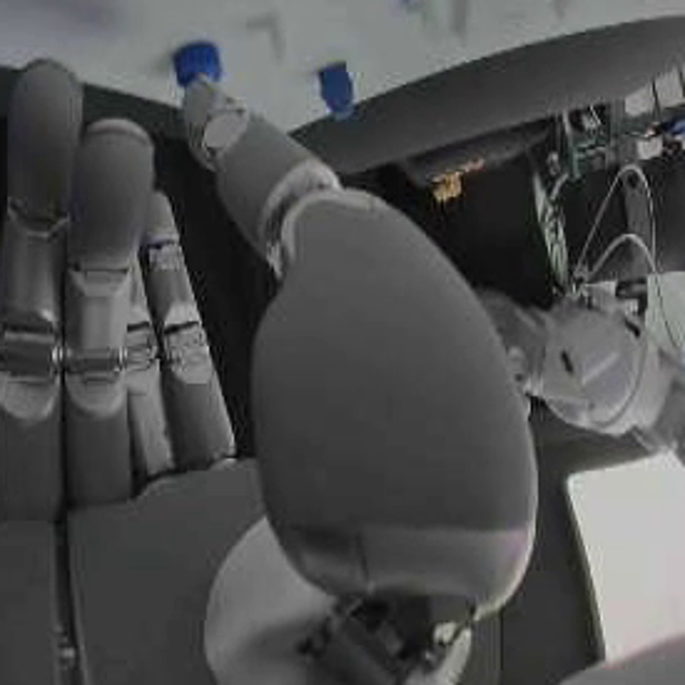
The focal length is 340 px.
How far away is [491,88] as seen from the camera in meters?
0.310

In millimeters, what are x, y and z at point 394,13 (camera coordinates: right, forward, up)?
(36, 139, 129)

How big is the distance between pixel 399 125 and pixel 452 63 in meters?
0.169

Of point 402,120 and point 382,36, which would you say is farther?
point 402,120

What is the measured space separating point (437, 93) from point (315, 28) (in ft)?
0.680

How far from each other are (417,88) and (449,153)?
116.7cm

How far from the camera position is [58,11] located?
5.7 centimetres

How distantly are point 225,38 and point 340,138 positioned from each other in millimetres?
267

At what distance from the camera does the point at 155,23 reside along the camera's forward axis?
8.8 cm

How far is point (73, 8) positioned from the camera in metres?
0.060

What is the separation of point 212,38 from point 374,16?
8.2cm

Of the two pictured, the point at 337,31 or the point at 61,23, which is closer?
the point at 61,23

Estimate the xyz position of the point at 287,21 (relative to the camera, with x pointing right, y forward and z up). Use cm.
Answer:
(-1.8, 12.0, 11.5)

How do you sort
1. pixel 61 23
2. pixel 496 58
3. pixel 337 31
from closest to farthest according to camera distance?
1. pixel 61 23
2. pixel 337 31
3. pixel 496 58

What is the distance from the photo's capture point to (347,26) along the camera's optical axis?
0.138 m

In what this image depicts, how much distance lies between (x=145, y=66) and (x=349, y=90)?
0.401ft

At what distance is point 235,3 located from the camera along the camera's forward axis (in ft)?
0.318

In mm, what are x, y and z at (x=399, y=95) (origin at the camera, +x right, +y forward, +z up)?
(62, 275, 175)

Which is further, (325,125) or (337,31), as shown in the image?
(325,125)

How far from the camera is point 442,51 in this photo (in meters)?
0.194

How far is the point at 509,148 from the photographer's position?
48.46 inches

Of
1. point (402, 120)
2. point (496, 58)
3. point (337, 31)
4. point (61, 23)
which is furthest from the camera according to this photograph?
point (402, 120)

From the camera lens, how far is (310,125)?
29.0 centimetres
